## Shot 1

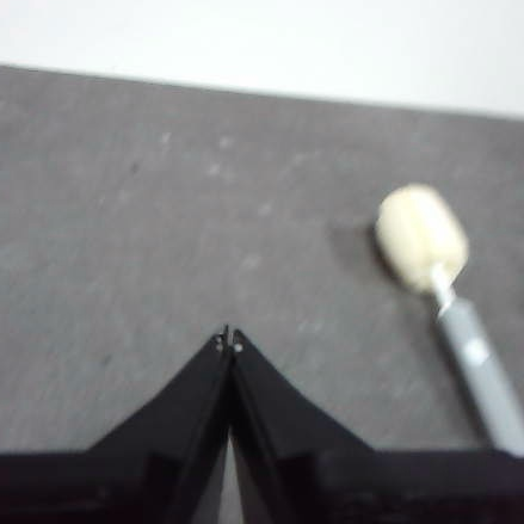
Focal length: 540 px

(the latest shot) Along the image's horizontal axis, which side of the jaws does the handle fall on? right
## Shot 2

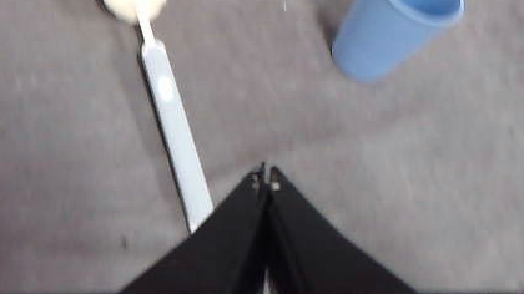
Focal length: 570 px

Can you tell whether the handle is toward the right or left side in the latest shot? left
